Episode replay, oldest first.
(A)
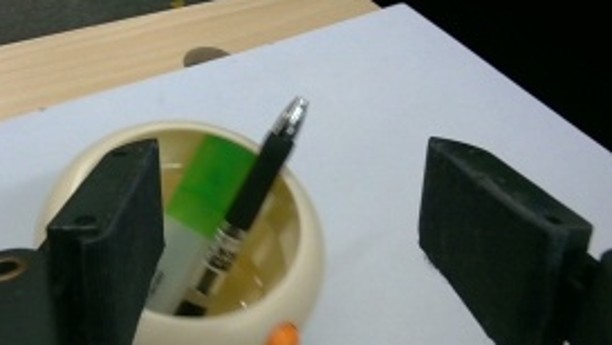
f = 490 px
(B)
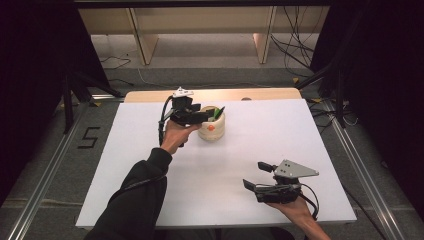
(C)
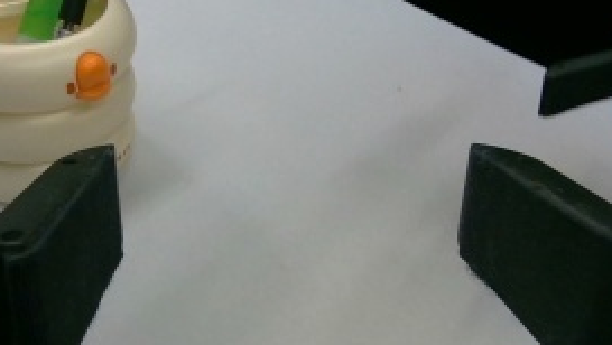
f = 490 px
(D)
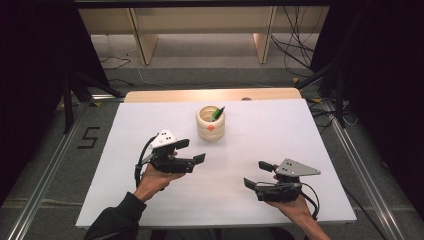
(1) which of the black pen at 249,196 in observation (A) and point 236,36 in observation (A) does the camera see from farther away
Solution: Point 236,36 in observation (A).
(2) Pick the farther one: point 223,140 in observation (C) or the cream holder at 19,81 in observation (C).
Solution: My answer is point 223,140 in observation (C).
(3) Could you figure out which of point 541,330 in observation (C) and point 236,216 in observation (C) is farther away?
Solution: Point 236,216 in observation (C) is further.
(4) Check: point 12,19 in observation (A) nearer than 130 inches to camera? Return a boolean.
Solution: true
